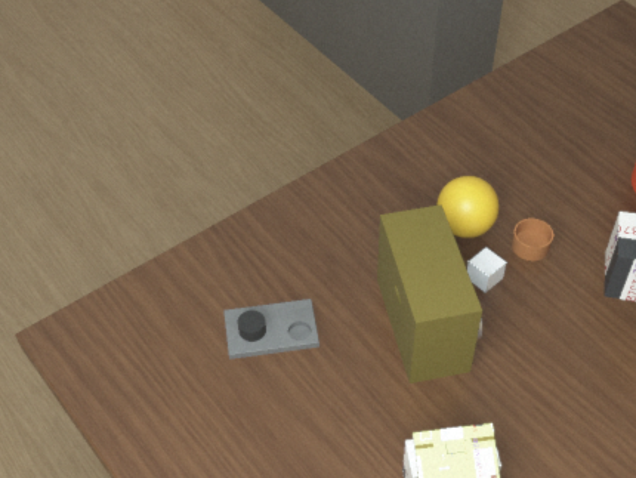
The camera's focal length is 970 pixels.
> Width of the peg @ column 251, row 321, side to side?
2.8 cm
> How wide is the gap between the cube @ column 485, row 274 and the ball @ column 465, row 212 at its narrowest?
2.1 cm
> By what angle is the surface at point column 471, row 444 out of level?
30°
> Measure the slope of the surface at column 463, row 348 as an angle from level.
90°
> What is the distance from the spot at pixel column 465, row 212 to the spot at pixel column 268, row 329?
23.9 cm
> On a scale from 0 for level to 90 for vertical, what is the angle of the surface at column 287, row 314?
1°
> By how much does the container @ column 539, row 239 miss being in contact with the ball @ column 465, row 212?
2.2 cm
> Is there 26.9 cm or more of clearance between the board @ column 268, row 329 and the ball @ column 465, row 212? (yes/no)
no
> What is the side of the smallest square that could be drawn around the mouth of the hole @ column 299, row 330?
2.4 cm
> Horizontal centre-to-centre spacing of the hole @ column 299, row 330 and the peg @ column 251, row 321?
4.7 cm
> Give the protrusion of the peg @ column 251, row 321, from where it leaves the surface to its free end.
1.6 cm
